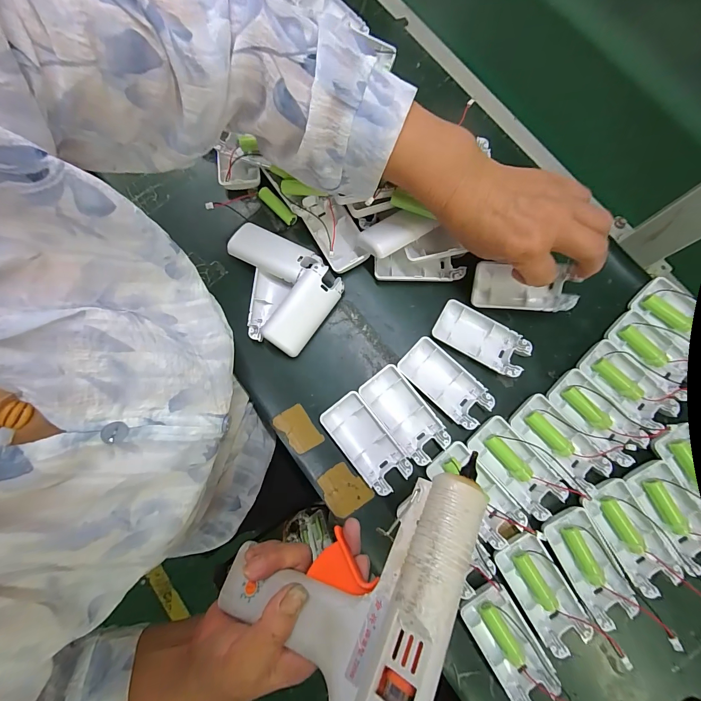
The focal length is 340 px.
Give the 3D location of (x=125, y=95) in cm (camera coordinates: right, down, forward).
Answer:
(-12.7, -14.4, 19.2)

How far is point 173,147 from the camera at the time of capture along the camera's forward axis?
241 mm

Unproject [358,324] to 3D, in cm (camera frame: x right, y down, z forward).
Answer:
(0.9, -2.8, 36.0)

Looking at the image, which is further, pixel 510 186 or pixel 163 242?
pixel 510 186

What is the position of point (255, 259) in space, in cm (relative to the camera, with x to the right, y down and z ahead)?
(-9.8, -9.4, 34.9)

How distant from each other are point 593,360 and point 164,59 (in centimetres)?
41.9

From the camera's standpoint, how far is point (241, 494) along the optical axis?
0.384m

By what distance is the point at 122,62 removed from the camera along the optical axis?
181 millimetres

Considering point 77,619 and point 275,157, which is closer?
point 77,619

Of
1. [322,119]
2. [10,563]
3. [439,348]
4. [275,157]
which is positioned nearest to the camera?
[10,563]

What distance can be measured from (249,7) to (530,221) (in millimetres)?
239

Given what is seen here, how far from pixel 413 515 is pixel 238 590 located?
0.146 meters

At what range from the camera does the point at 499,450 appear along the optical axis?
1.045 ft

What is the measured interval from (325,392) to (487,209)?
21.7 centimetres

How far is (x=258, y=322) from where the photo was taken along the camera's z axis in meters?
0.353

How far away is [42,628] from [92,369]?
0.141m

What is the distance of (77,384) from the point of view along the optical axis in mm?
174

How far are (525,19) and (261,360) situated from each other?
586mm

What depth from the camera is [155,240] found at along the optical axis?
0.210 metres

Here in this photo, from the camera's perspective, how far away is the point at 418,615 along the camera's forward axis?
19.9cm

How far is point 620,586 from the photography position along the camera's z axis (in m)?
0.296

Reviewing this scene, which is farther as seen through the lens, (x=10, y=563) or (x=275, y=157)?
(x=275, y=157)

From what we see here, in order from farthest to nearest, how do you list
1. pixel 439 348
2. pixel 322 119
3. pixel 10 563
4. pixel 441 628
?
pixel 439 348 > pixel 322 119 > pixel 441 628 > pixel 10 563
